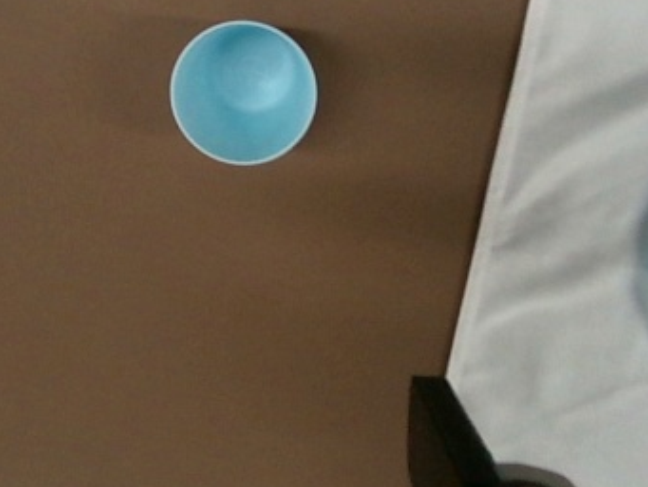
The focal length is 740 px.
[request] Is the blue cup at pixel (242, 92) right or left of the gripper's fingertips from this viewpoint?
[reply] right
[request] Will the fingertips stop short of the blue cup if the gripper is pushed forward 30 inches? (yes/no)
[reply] No
